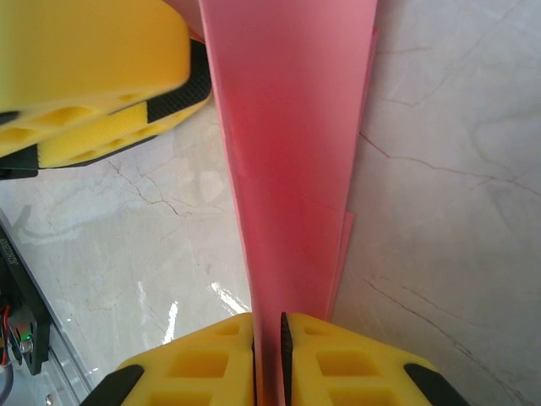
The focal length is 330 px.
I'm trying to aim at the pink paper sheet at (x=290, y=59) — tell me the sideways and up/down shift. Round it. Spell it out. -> Zero centimetres to the right, seven centimetres up.
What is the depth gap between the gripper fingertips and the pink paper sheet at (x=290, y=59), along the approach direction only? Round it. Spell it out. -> Three centimetres.
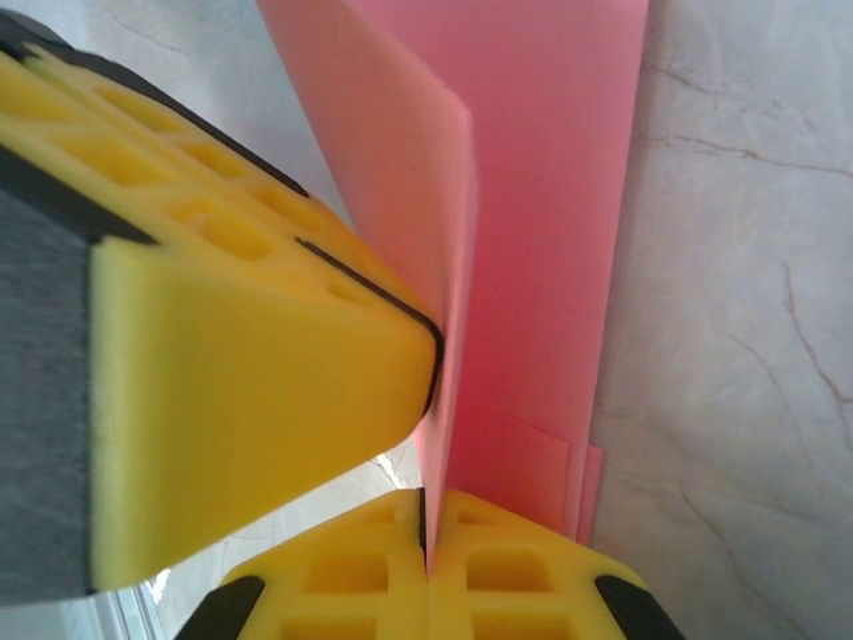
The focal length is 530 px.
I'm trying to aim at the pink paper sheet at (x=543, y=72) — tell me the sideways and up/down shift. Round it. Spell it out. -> Two centimetres to the right, seven centimetres up.
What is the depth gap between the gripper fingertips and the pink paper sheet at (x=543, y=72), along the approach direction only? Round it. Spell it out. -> Two centimetres.
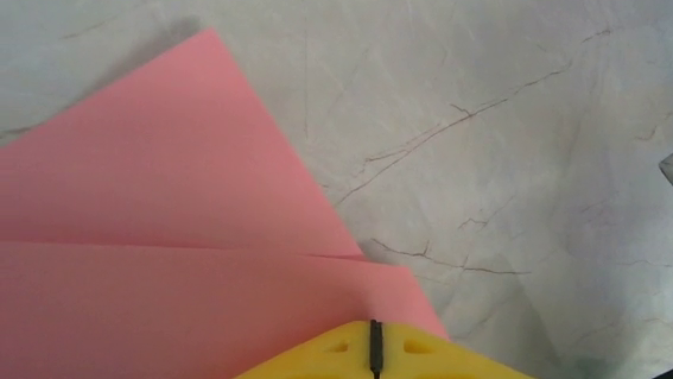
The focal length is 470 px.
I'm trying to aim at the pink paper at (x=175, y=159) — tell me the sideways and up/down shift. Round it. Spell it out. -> Three centimetres to the left, four centimetres up.
